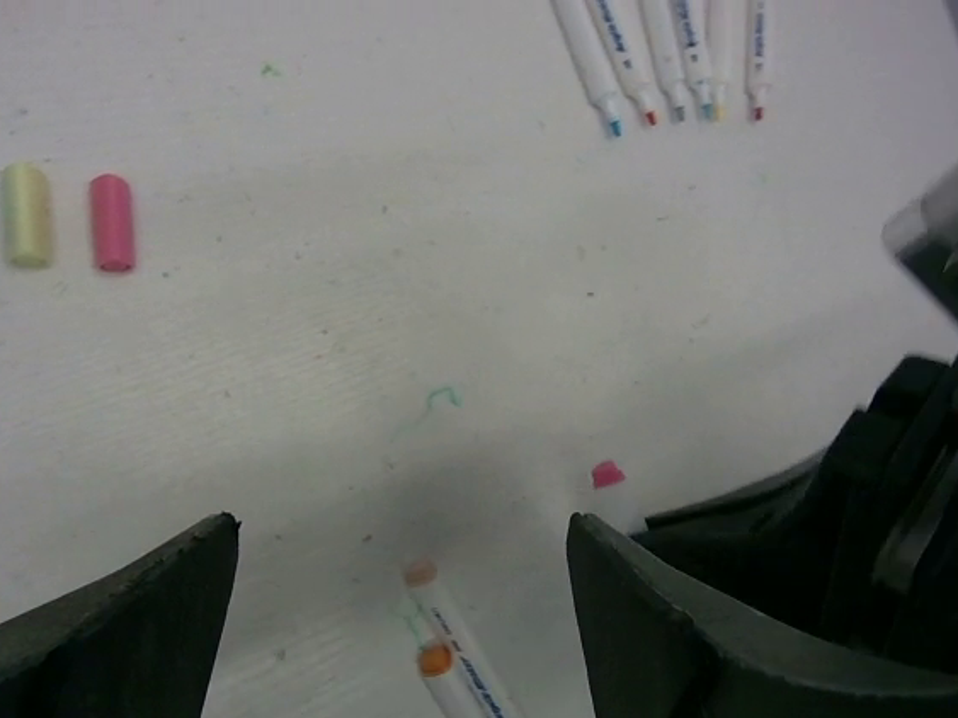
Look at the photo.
Measured from the camera, the pink cap at (109, 194) is 22.0 centimetres away.
Measured along the approach axis, the fingertips are short of the pen at (582, 41) by 28.2 centimetres.
The pale yellow cap at (26, 196) lies roughly 16.9 centimetres from the fingertips.
